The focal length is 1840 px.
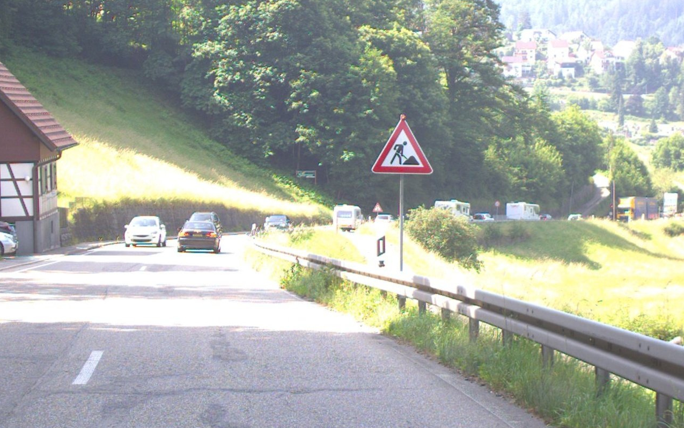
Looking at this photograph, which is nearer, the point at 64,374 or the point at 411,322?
the point at 64,374

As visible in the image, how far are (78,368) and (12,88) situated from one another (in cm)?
5217

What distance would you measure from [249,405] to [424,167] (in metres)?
11.1

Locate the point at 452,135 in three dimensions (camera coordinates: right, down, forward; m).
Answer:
(1.51, -1.06, 25.10)

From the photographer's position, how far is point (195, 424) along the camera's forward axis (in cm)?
1314

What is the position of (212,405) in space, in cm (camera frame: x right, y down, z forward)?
(-102, 150, 1450)

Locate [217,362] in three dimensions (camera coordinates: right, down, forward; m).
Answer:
(-1.27, 1.50, 18.68)

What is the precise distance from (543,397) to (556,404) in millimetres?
429

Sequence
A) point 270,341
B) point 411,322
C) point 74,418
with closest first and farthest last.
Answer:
point 74,418, point 270,341, point 411,322

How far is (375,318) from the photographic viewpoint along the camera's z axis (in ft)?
85.5

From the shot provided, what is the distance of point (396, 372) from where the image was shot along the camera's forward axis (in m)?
17.6

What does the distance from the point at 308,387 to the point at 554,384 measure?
267 centimetres

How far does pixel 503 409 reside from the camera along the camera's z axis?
47.2 ft

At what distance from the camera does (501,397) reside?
50.1 feet

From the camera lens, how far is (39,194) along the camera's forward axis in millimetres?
69780

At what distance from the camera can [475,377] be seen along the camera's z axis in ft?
56.0

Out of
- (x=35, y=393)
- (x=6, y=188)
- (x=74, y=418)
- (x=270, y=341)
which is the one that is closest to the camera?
(x=74, y=418)

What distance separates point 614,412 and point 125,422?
348cm

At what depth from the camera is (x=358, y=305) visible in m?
28.8

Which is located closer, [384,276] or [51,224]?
[384,276]

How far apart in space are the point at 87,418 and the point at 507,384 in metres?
3.96

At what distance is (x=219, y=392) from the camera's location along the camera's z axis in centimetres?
1543
